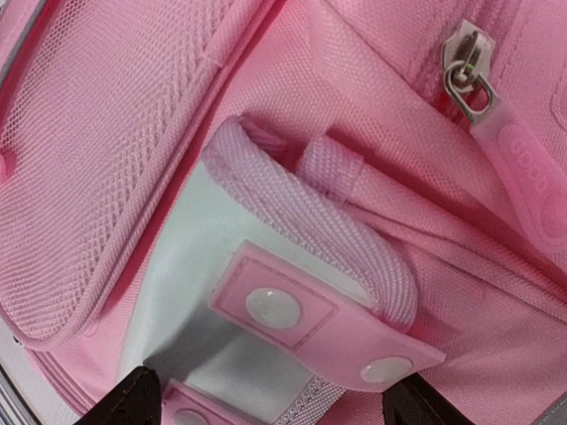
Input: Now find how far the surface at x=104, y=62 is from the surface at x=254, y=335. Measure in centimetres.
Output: About 10.7cm, straight-line.
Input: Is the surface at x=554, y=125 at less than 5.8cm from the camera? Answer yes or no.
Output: no
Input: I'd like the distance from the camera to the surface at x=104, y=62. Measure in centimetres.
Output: 10.5cm from the camera.
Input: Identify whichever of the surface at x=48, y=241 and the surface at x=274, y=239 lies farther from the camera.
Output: The farther one is the surface at x=48, y=241.
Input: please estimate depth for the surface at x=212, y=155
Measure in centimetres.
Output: The depth is 8.4cm.
